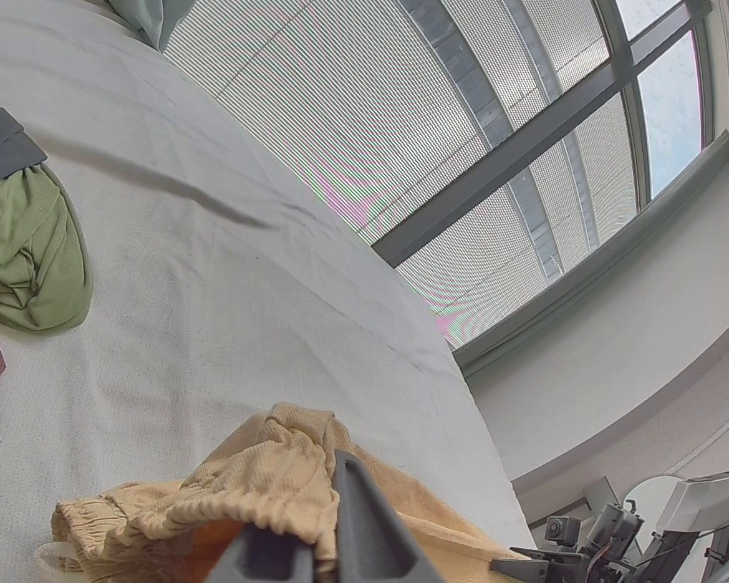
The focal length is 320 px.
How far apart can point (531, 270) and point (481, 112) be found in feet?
3.215

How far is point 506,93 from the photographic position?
1232 millimetres

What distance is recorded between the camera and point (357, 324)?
27.11 inches

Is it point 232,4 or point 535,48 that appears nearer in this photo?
point 232,4

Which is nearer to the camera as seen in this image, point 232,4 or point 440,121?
point 232,4

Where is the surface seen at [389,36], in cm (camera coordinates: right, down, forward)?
(11.6, -89.7, 96.1)

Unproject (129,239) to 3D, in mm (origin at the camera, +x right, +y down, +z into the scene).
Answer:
(-245, -55, 281)

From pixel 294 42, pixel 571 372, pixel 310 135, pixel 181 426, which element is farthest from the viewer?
pixel 571 372

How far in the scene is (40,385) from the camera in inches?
5.65

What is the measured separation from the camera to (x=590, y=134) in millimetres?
1379

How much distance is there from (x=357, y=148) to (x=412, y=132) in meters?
0.243

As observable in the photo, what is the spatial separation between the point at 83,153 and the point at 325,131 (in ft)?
3.273

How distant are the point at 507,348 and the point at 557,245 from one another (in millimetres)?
698

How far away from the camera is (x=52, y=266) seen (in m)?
0.165

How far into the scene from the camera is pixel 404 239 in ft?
4.983

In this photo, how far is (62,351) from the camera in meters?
0.169

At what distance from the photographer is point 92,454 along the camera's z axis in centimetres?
15.1

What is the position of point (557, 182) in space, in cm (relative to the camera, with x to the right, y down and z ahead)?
(99.7, -54.5, 149.9)

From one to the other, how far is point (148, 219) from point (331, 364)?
1.089ft

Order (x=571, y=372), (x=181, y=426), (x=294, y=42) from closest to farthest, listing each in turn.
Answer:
1. (x=181, y=426)
2. (x=294, y=42)
3. (x=571, y=372)

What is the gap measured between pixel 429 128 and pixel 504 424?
5.590 ft

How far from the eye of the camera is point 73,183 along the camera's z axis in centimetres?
24.4

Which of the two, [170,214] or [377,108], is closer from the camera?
[170,214]
